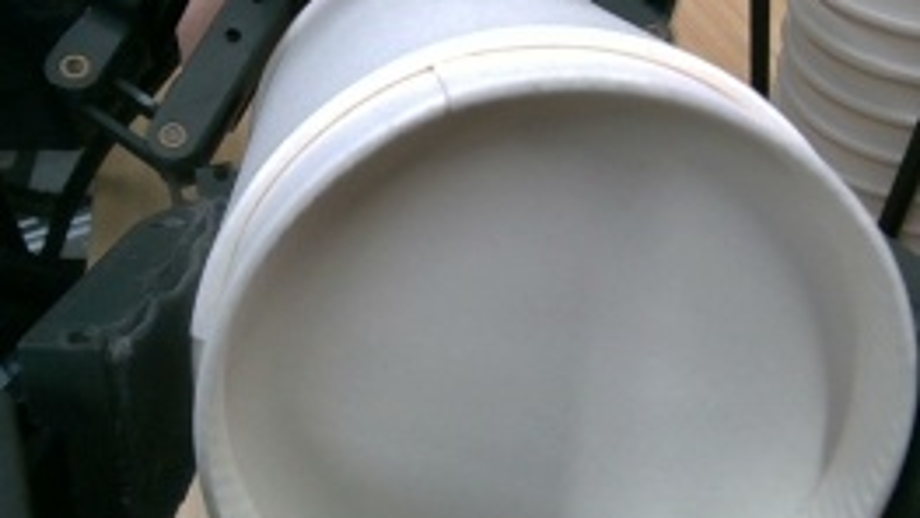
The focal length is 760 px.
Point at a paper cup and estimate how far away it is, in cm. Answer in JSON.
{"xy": [526, 435], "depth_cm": 7.3}
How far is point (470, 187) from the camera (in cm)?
6.6
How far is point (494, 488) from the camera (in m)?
0.074
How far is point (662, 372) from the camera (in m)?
0.072
